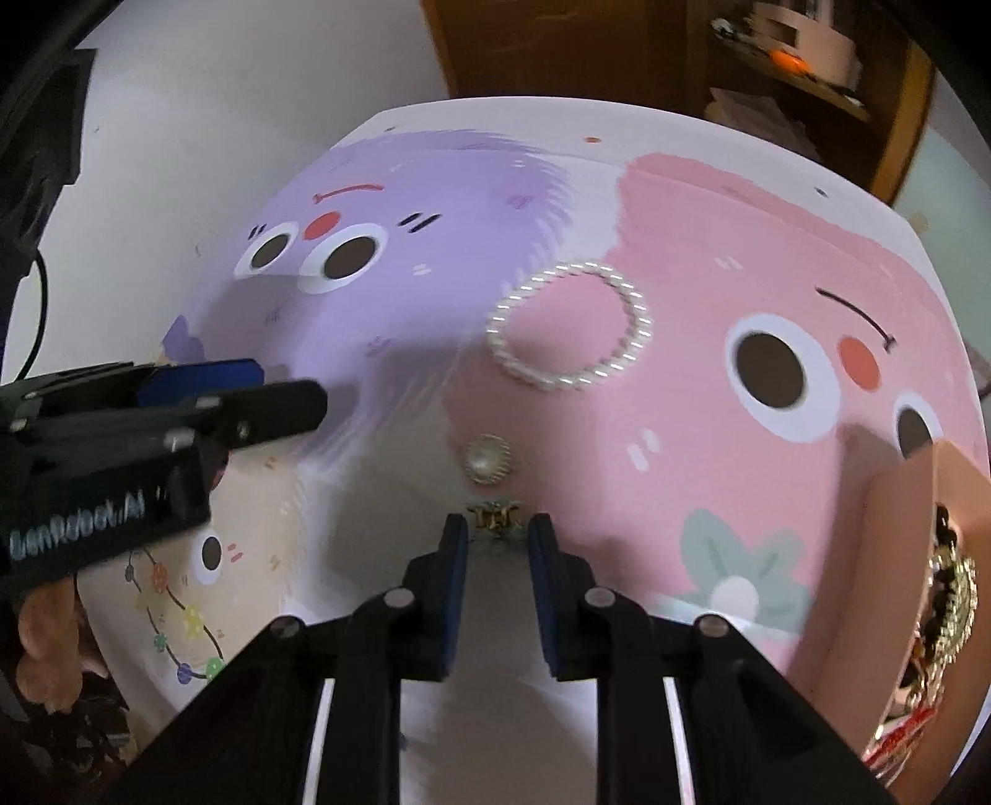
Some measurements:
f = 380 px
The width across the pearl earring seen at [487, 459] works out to 1.9cm.
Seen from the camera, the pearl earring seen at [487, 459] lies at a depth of 14.1cm.
